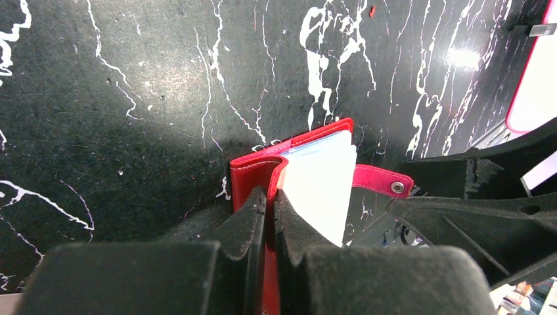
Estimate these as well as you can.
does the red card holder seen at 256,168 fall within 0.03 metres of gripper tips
Yes.
